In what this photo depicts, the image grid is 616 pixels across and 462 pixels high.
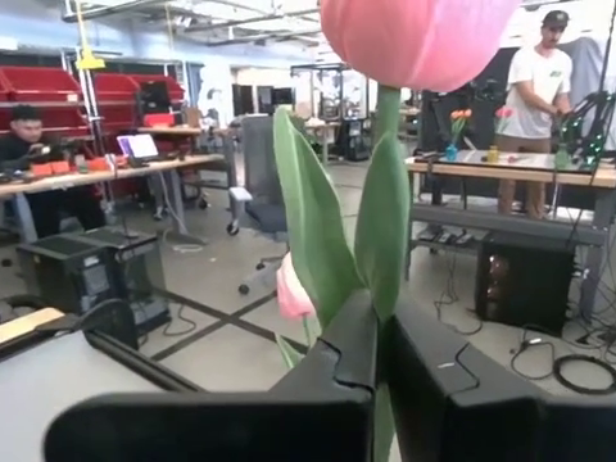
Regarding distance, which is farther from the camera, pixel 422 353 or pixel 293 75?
pixel 293 75

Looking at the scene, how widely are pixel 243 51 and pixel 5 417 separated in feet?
17.967

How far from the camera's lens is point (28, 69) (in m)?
3.847

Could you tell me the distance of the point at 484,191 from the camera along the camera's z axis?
2843 millimetres

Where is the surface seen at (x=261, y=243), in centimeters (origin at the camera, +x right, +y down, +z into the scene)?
(-41.0, 11.0, 377.9)

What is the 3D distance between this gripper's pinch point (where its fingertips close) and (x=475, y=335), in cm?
234.5

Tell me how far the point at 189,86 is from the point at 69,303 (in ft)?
11.156

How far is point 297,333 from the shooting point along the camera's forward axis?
7.589 ft

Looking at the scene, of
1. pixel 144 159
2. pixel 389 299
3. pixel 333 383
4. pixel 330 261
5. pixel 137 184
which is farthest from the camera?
pixel 137 184

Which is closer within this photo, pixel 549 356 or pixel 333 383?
pixel 333 383

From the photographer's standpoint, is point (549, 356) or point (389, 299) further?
point (549, 356)

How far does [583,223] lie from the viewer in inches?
85.44

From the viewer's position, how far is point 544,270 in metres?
2.090

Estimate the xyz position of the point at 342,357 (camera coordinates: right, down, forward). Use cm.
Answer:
(0.6, 2.1, 6.8)

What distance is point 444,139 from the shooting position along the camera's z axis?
2.809 metres

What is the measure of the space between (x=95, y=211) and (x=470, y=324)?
2.962m

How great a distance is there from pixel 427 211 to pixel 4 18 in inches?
170.34

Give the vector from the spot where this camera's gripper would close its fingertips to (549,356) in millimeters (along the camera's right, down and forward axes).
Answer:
(1197, 611, 1871)

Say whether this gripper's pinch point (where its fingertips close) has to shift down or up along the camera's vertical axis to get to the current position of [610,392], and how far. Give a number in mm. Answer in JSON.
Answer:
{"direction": "down", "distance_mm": 694}

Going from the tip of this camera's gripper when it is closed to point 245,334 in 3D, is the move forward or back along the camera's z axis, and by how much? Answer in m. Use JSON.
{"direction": "forward", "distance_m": 2.218}

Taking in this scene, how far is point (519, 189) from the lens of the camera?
2.523 meters

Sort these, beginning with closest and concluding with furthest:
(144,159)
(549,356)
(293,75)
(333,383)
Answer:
(333,383)
(549,356)
(144,159)
(293,75)

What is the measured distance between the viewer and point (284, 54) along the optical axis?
5.613 meters

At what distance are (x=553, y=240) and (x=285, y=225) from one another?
1.524 meters

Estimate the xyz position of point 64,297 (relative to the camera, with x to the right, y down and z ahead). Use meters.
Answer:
(-1.221, 0.334, 2.193)

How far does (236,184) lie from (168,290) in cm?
129.2

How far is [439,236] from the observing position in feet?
9.657
